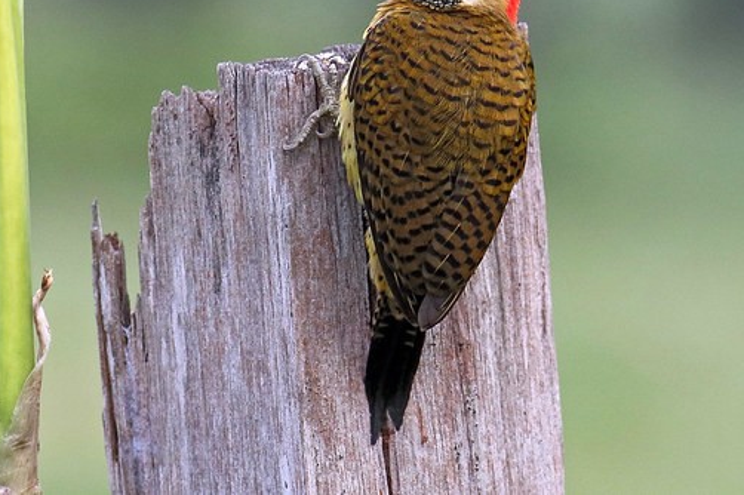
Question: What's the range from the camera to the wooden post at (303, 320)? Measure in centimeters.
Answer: Around 70.1 centimeters.

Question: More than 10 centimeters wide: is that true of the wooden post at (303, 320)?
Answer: yes

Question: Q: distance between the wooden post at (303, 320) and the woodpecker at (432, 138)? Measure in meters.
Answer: About 0.081 meters, straight-line.

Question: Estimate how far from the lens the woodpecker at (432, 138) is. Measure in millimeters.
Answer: Looks like 740 millimeters.

